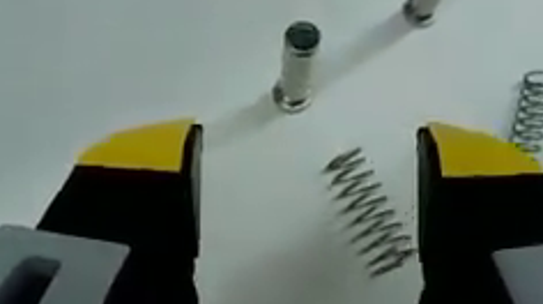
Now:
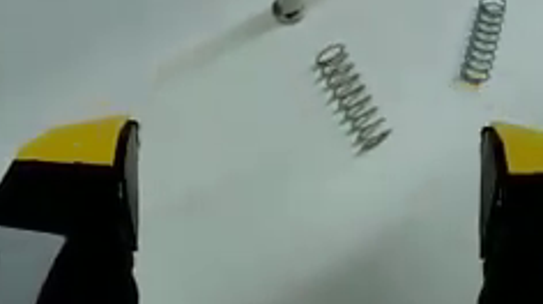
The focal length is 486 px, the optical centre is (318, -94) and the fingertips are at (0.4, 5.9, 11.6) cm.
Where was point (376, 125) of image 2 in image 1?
[397, 242]
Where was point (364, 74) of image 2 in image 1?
[383, 184]
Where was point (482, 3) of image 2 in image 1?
[527, 79]
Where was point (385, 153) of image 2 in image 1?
[404, 273]
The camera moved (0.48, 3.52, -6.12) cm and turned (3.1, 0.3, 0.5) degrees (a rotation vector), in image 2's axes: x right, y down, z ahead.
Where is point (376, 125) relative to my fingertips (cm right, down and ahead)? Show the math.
Match in image 1: (397, 242)
Lens distortion: too large to triangulate
Depth by eye ≈ 21.1 cm
Right of the camera ≈ 2.7 cm
Down from the camera ≈ 10.3 cm
From the fingertips = (right, down, depth) - fingertips = (2.7, 10.3, 21.1) - (0.4, 5.9, 11.6) = (2.3, 4.4, 9.5) cm
Is that point where the fingertips would close? no
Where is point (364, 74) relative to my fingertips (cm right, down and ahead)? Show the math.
Match in image 1: (383, 184)
Lens distortion: too large to triangulate
Depth by eye ≈ 23.1 cm
Right of the camera ≈ 2.3 cm
Down from the camera ≈ 8.4 cm
From the fingertips = (right, down, depth) - fingertips = (2.3, 8.4, 23.1) - (0.4, 5.9, 11.6) = (1.9, 2.5, 11.5) cm
Is that point where the fingertips would close? no
